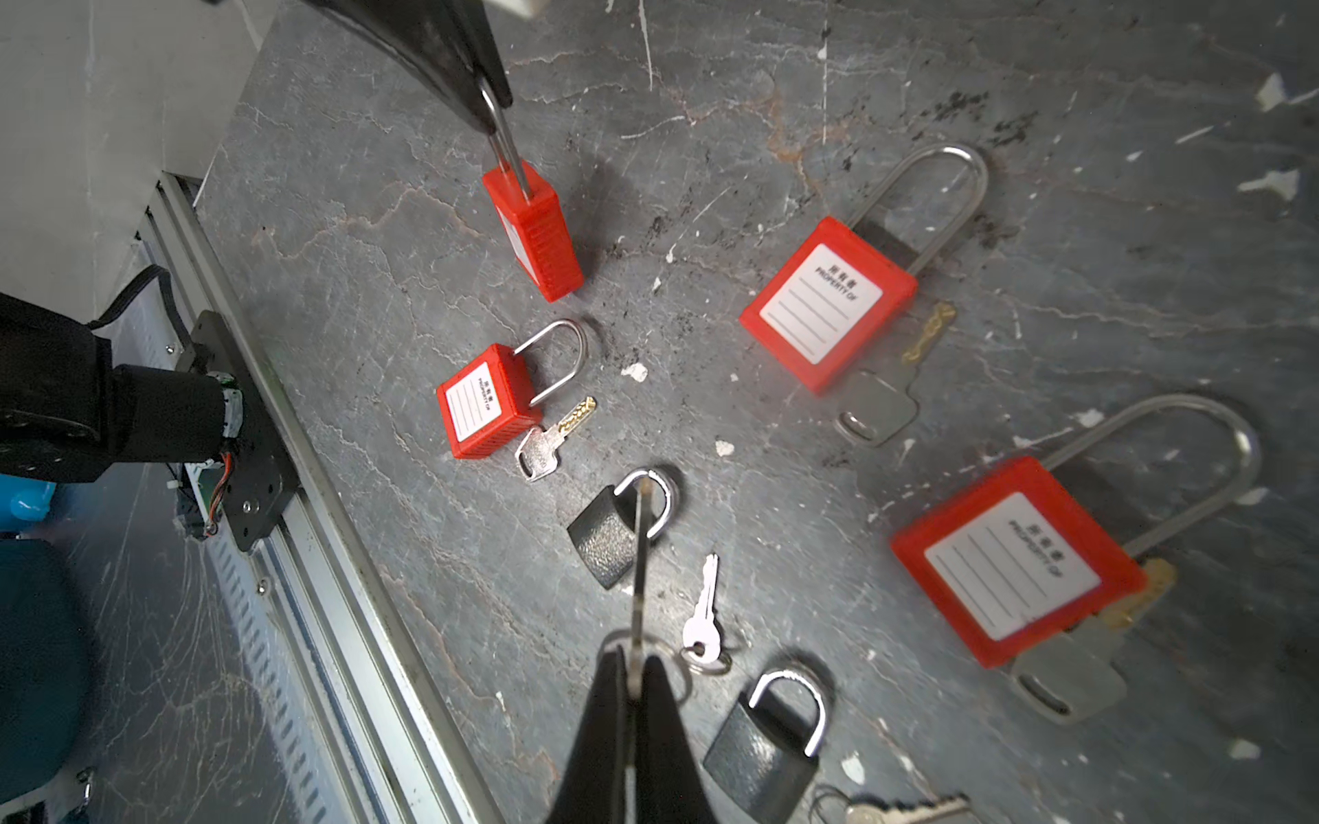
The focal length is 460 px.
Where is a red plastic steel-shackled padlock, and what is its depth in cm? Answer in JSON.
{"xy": [840, 290], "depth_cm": 15.6}
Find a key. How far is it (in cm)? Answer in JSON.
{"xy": [538, 450], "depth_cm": 23.1}
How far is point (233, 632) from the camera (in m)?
0.337
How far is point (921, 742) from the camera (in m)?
0.151
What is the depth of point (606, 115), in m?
0.232
